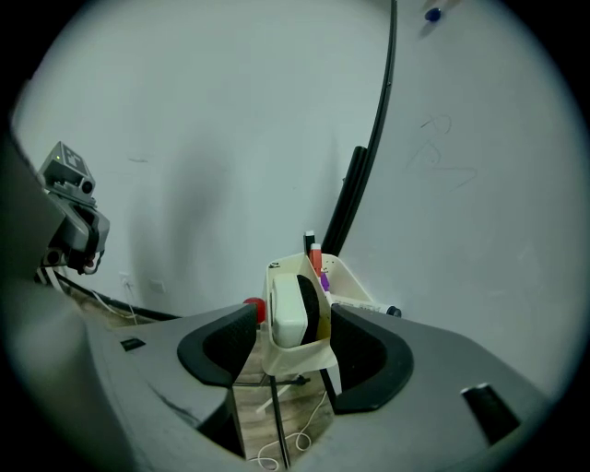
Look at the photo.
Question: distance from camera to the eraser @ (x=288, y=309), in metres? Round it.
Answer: 0.09 metres

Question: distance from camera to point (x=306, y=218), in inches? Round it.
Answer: 27 inches

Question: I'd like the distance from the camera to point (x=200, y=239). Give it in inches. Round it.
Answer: 23 inches

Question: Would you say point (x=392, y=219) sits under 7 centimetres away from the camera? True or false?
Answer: false

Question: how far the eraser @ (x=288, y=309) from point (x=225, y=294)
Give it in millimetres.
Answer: 836 millimetres

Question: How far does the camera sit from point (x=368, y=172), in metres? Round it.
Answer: 0.17 metres

